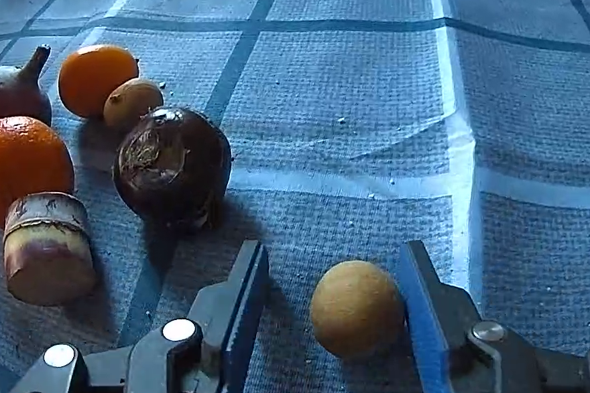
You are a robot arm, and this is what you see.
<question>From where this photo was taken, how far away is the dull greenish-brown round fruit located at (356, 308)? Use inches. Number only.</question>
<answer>3.8</answer>
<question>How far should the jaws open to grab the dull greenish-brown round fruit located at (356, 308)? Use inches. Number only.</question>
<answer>0.9</answer>
